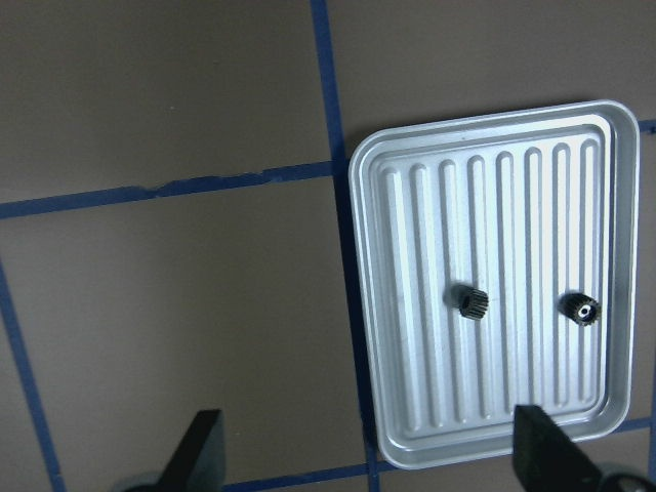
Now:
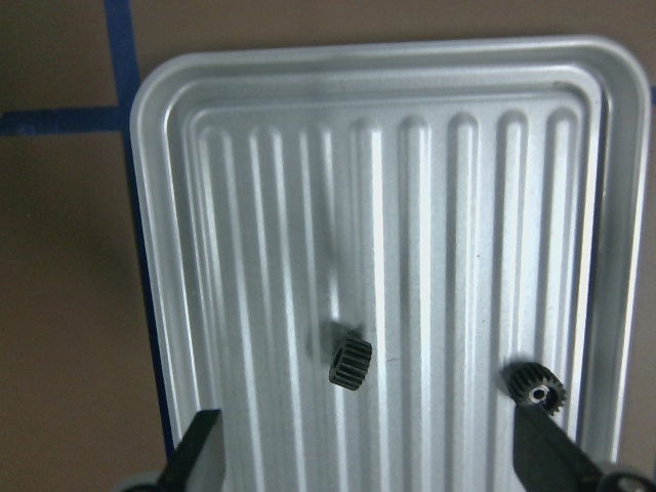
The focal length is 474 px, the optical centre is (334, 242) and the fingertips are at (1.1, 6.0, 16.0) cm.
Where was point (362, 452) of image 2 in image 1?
[477, 359]
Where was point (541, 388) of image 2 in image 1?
[586, 307]
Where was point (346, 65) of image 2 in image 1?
[465, 126]
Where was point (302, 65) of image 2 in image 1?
[442, 129]
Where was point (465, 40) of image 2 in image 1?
[534, 108]
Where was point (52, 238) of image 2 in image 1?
[292, 243]
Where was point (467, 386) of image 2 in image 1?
[540, 312]
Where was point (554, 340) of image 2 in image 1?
[590, 278]
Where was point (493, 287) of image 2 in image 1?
[553, 249]
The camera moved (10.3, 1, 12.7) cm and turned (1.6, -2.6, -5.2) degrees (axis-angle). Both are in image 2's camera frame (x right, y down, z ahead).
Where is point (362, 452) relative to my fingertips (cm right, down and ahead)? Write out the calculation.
In image 1: (477, 359)
Lens distortion: small
With the camera's turn undone = (477, 359) rotated by (-1.6, 2.6, 5.2) degrees = (490, 389)
Shift in x = 490 - 362 = 128 px
Pixels from centre = 490 - 334 = 156 px
Depth = (focal length * move right - pixels from centre * move ahead) / shift = (474 * 10.3 - 156 * 12.7) / 128 = (4882.2 - 1981.2) / 128 = 2901 / 128 = 22.7 cm
Right of the camera = (x - centre x) * depth / focal length = (362 - 334) * 22.7 / 474 = 1.3 cm
Down from the camera = (y - centre y) * depth / focal length = (452 - 242) * 22.7 / 474 = 10.1 cm
From the fingertips = (right, down, depth) - fingertips = (1.3, 10.1, 22.7) - (1.1, 6.0, 16.0) = (0.2, 4.1, 6.7) cm
Between the fingers? no
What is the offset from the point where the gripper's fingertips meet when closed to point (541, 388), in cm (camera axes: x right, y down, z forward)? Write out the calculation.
In image 1: (586, 307)
Lens distortion: small
With the camera's turn undone = (586, 307) rotated by (-1.6, 2.6, 5.2) degrees = (608, 347)
Shift in x = 608 - 541 = 67 px
Pixels from centre = 608 - 334 = 274 px
Depth = (focal length * move right - pixels from centre * move ahead) / shift = (474 * 10.3 - 274 * 12.7) / 67 = (4882.2 - 3479.8) / 67 = 1402.4 / 67 = 20.9 cm
Right of the camera = (x - centre x) * depth / focal length = (541 - 334) * 20.9 / 474 = 9.1 cm
Down from the camera = (y - centre y) * depth / focal length = (388 - 242) * 20.9 / 474 = 6.4 cm
From the fingertips = (right, down, depth) - fingertips = (9.1, 6.4, 20.9) - (1.1, 6.0, 16.0) = (8.0, 0.4, 4.9) cm
Between the fingers? no
